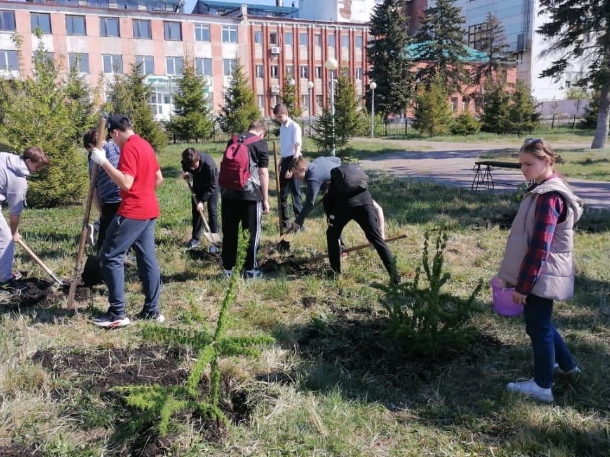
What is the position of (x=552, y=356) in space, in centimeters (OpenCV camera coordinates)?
(136, 71, 313)

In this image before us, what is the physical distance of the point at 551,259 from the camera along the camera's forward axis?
3.00m

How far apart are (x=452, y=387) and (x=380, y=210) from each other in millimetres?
2153

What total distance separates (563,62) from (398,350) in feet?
67.3

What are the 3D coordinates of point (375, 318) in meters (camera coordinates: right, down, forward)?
(0.57, 0.73, 4.51)

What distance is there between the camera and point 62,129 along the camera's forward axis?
393 inches

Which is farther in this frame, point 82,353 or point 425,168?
point 425,168

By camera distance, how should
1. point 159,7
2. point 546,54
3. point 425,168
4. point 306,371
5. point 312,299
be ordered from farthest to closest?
point 159,7 → point 546,54 → point 425,168 → point 312,299 → point 306,371

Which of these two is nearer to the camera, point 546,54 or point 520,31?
point 546,54

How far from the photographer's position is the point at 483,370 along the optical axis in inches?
144

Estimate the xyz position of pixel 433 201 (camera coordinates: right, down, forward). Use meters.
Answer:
(2.22, -0.47, 9.80)

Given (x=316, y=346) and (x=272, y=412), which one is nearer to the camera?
(x=272, y=412)

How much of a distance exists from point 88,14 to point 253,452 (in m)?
44.5

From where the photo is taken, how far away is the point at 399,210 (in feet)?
29.7

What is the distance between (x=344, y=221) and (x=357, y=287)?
24.9 inches

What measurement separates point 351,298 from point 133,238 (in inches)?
79.0

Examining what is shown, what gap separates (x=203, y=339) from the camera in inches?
118

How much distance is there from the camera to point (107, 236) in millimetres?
4119

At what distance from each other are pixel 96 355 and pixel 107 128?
5.64 ft

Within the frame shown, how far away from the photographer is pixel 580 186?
1217cm

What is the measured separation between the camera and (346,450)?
279 centimetres

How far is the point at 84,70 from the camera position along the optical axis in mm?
41434

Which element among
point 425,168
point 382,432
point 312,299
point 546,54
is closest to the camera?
point 382,432
